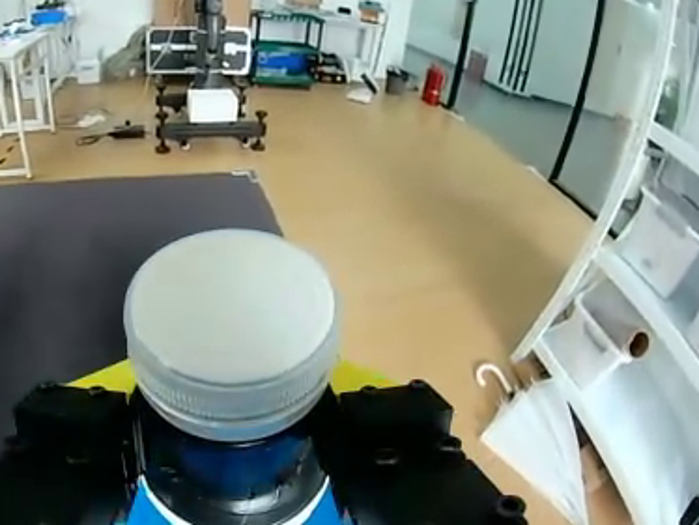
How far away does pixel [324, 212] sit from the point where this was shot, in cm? 199.3 centimeters from the camera.
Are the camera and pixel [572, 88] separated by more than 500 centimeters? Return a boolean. False
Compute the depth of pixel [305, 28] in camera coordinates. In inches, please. I'd say 140.2 inches.
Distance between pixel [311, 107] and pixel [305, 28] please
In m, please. I get 1.183 meters.
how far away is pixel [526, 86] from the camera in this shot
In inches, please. I'd say 122.9 inches.
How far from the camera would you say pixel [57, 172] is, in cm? Estimated at 171.9 centimeters.
